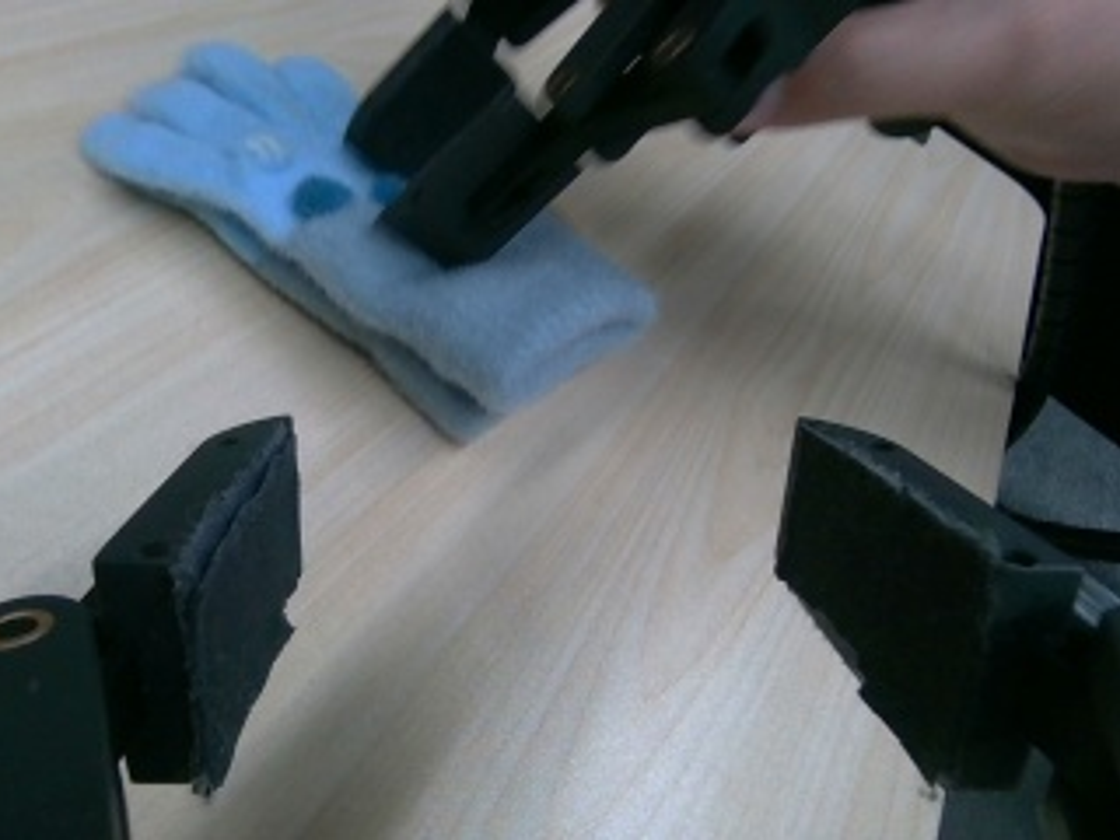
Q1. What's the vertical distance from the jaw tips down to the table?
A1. I'd estimate 2.0 in.

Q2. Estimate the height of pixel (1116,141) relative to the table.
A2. It's 3.6 in up.

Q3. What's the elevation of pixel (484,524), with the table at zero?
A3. It's 0.0 in up.

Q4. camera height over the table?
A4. The camera is at 5.3 in.

